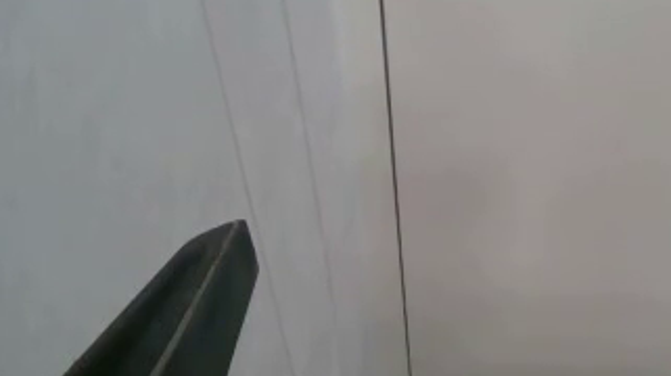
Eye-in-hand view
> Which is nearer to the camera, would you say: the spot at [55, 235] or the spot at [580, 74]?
The spot at [55, 235] is closer to the camera.
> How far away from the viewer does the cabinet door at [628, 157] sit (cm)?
It's 51.7 centimeters away.
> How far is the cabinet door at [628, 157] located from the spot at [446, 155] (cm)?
Roughly 14.5 centimeters.
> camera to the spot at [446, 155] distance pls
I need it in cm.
Roughly 55.2 centimeters from the viewpoint.
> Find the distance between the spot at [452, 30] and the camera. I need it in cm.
Its depth is about 49.3 centimeters.
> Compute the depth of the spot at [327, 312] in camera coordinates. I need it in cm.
About 49.2 centimeters from the camera.
